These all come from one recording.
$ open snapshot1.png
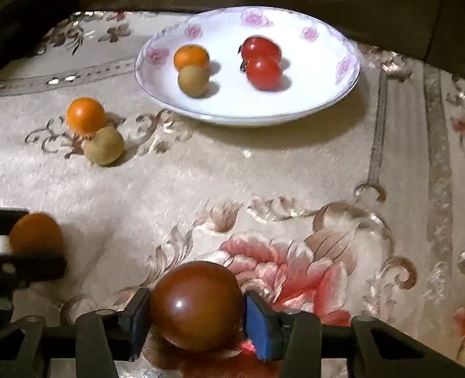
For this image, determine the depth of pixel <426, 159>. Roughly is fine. Around 0.22 metres
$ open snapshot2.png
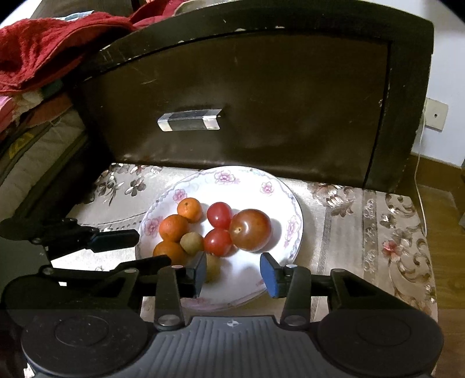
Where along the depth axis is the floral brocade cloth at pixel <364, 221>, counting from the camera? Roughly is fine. Around 0.22 metres
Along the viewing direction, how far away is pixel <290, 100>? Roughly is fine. Around 0.20 metres
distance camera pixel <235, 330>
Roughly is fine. Around 0.05 metres
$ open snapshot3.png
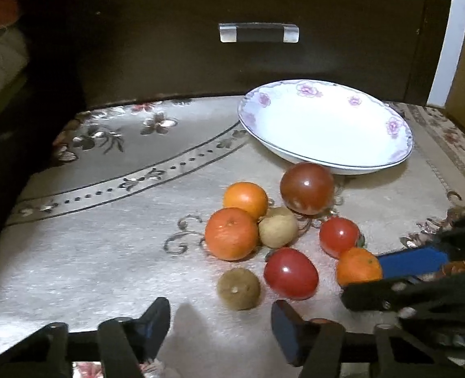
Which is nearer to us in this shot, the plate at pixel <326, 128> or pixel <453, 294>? Pixel <453, 294>
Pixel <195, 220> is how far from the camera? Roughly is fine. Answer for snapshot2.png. Around 0.25 metres
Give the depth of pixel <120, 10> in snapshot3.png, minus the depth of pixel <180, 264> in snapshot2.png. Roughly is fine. 0.08 metres
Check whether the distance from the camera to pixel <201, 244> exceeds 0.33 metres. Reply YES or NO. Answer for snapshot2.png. NO
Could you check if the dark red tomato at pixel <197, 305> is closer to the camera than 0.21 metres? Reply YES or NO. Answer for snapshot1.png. YES
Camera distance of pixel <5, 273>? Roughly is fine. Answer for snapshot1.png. Around 0.12 metres
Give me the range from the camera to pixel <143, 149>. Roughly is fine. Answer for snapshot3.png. Around 0.30 metres
